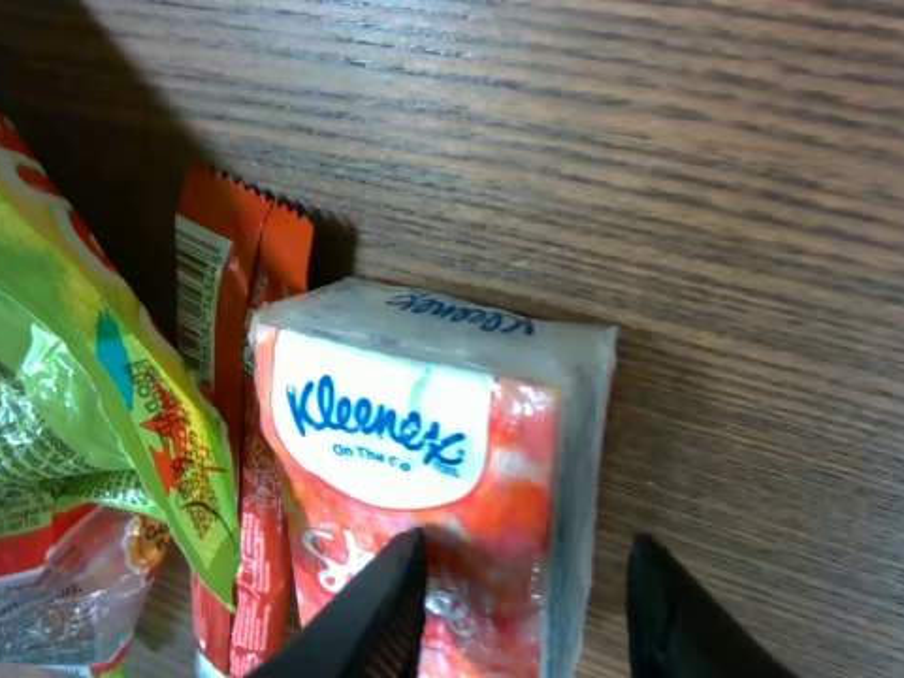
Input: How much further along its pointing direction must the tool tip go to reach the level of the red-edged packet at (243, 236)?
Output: 40 millimeters ahead.
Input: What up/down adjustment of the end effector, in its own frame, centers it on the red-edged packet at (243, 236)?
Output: It's 41 millimeters up.
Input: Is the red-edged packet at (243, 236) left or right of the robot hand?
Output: Looks like left.
